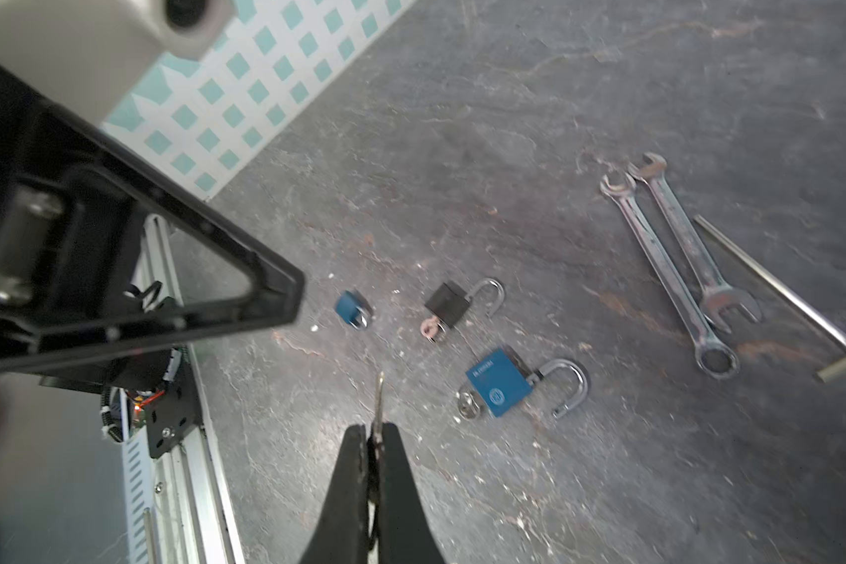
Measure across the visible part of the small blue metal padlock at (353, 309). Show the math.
Physical span ≈ 4.5 cm
Endpoints: (340, 296), (368, 325)
Apparent span = √((368 − 340)² + (325 − 296)²) = 40 px
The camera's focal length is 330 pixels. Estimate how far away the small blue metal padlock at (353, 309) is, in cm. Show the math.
Depth = focal length × physical span / apparent span = 330 × 4.5 / 40 = 37.1 cm
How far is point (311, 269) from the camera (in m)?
0.411
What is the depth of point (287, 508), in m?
0.299
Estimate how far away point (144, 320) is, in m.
0.087
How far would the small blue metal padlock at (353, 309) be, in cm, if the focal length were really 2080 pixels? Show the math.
Depth = focal length × physical span / apparent span = 2080 × 4.5 / 40 = 234.0 cm
